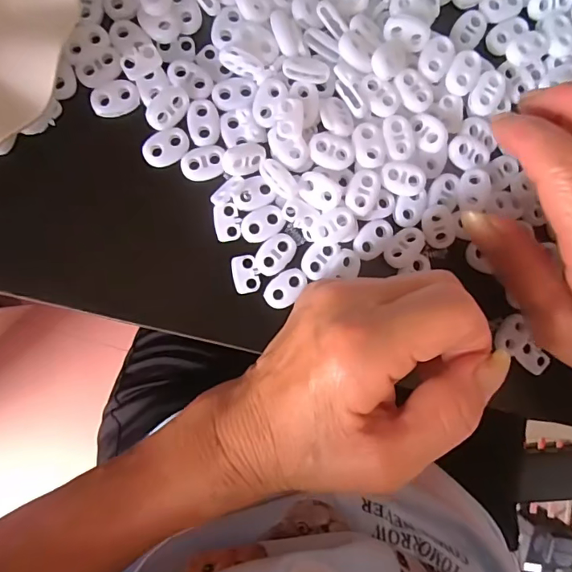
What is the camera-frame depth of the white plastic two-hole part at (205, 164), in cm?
22.5
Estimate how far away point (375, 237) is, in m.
0.231
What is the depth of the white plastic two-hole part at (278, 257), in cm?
22.8
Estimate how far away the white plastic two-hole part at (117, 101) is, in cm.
22.2
